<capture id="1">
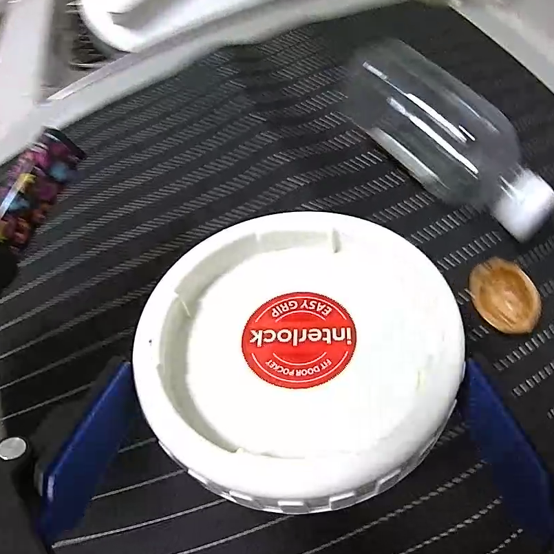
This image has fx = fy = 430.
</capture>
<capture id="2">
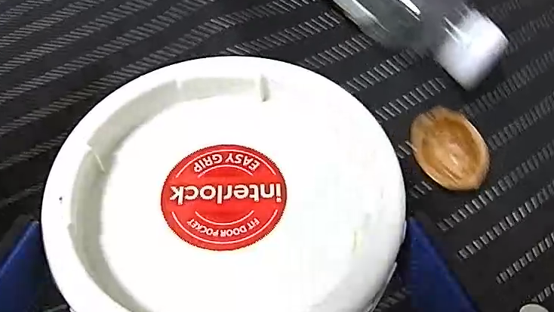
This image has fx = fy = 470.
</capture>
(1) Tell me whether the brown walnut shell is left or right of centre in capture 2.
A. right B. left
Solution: A.
